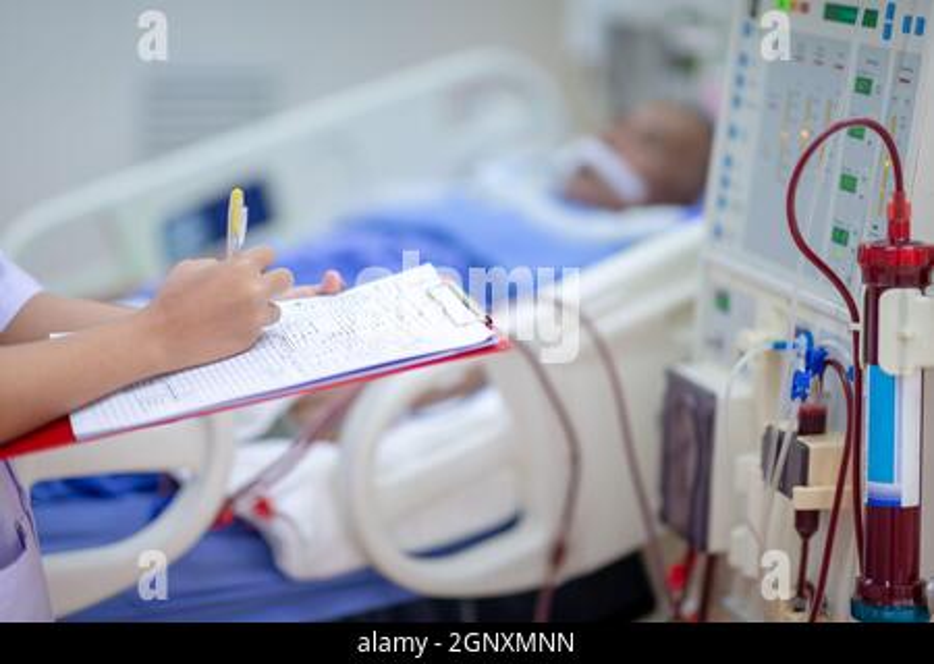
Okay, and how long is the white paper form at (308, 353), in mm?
286 millimeters
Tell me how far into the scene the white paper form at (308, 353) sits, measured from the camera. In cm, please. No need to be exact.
135 centimeters
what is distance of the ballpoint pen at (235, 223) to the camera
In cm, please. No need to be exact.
138 centimeters
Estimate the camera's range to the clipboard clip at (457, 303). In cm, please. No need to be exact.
140 centimeters
